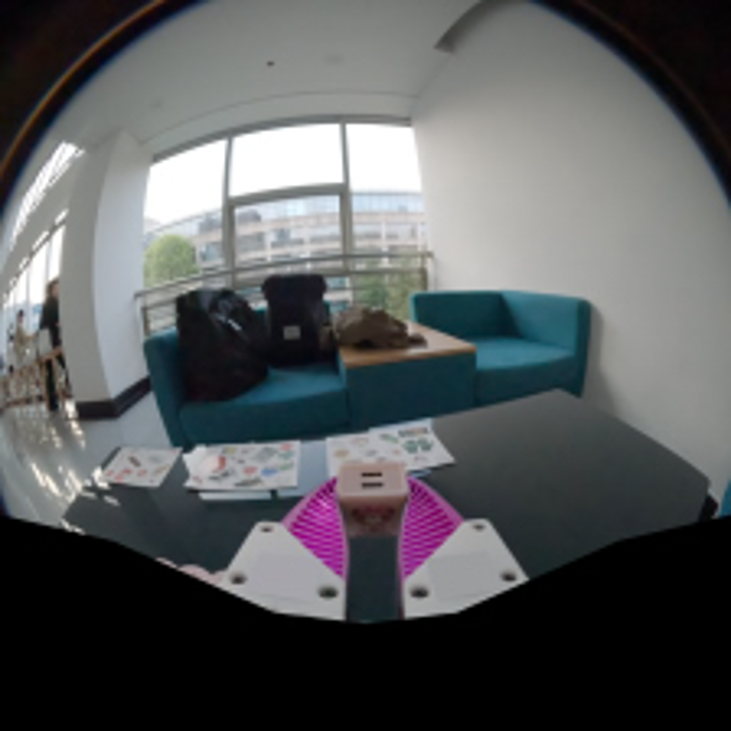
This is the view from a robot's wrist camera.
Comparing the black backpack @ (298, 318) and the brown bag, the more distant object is the black backpack.
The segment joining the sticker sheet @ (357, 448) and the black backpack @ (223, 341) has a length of 62.4 centimetres.
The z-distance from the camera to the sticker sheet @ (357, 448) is 52.7 centimetres.
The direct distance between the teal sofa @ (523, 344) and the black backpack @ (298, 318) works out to 113.5 centimetres.
